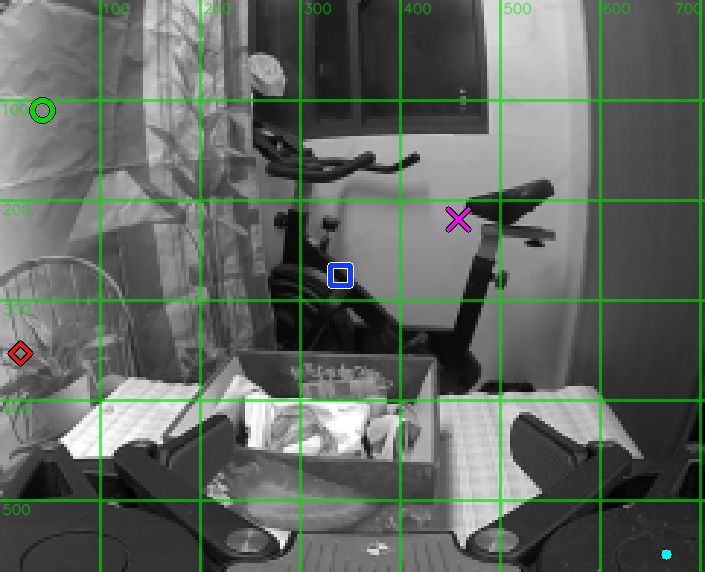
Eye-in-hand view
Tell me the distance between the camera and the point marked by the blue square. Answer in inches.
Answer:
51.6 inches
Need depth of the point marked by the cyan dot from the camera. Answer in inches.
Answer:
1.6 inches
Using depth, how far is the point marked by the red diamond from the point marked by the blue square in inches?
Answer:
36.7 inches
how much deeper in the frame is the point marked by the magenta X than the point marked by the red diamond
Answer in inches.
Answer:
31.7 inches
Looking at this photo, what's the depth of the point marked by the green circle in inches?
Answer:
22.5 inches
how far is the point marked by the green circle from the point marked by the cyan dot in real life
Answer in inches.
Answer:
35.2 inches
